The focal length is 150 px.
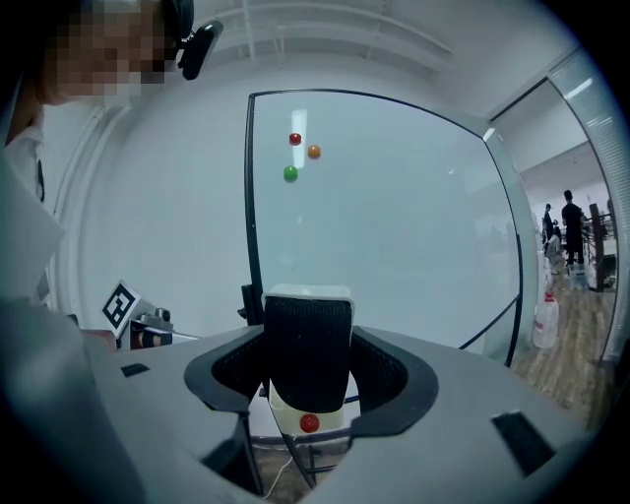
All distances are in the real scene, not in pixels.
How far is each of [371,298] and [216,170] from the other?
46.2 cm

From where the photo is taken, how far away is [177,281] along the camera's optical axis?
268mm

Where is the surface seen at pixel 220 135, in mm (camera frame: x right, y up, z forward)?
(-251, 315, 302)

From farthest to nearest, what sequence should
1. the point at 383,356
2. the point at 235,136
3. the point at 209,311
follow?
the point at 235,136
the point at 209,311
the point at 383,356

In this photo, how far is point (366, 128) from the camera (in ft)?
1.103

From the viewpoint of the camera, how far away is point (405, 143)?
34.5 centimetres

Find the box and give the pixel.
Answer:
(286, 418)

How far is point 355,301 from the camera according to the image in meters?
0.290

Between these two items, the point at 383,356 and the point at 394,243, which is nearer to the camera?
the point at 383,356

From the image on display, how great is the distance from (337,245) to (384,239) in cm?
10.9

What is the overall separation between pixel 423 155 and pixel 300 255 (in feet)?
1.578

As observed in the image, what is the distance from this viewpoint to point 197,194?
28.6 centimetres

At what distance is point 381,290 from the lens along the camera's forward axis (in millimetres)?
297

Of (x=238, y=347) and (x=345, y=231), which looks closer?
(x=238, y=347)

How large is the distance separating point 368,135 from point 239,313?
21.23 inches

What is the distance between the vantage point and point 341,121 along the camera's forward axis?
1.084 feet

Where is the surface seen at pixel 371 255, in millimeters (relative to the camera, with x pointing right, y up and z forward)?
(123, -8, 302)

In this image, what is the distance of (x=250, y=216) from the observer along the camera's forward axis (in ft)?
0.943
